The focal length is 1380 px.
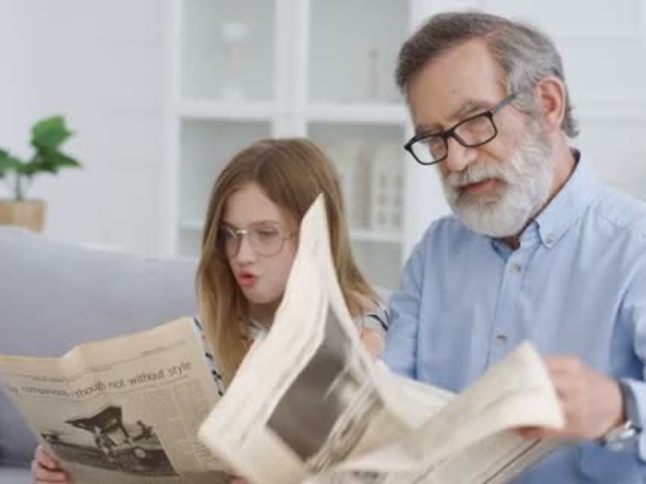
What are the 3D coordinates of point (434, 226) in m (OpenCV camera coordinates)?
(0.14, -0.02, 1.67)

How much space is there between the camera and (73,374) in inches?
62.2

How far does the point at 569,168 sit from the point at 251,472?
0.57 meters

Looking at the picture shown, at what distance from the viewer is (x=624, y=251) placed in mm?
1461

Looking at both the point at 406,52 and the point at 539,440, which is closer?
the point at 539,440

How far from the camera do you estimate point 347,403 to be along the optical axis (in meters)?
1.21

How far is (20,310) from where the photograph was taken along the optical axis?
2.41 m

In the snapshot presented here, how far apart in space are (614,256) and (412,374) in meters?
0.31

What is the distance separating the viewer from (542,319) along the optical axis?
1.51m

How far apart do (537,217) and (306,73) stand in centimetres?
258

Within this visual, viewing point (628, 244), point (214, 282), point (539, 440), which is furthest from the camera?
point (214, 282)

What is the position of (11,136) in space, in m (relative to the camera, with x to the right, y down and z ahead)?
(-1.00, -0.34, 4.42)

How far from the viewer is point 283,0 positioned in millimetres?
4046

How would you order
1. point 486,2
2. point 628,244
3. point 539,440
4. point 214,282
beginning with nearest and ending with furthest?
point 539,440, point 628,244, point 214,282, point 486,2

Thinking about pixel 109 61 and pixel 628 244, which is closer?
pixel 628 244

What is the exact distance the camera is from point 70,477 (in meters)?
1.87

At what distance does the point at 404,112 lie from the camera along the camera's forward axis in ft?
12.8

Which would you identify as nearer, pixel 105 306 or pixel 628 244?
pixel 628 244

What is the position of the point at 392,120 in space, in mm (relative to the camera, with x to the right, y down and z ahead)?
(198, -347, 3935)

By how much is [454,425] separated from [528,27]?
0.61 metres

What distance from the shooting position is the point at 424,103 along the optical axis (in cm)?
147

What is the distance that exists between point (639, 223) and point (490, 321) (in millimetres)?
204

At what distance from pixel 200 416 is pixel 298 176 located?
572 millimetres
